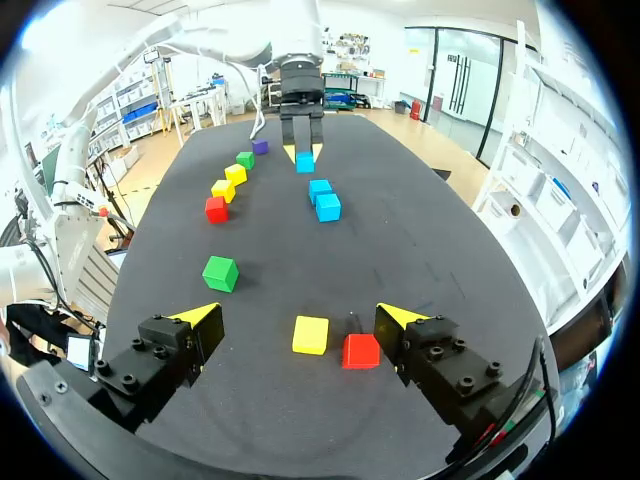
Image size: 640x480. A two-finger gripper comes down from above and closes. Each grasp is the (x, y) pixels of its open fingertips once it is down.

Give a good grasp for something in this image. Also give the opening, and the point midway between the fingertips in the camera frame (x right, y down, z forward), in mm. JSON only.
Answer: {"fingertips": [[202, 267], [252, 279]], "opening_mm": 72, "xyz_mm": [-99, 50, 244]}

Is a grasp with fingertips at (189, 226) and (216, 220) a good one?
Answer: No

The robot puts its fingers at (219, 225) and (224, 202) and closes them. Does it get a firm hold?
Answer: Yes

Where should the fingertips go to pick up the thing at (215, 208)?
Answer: [[204, 216], [234, 210]]

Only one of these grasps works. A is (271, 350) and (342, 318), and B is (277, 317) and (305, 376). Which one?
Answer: A

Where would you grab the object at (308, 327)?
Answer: [[284, 335], [335, 341]]

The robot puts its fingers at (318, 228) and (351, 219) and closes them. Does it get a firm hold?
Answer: No

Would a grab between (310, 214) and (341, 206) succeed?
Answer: Yes

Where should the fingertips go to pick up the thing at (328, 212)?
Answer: [[309, 213], [343, 210]]

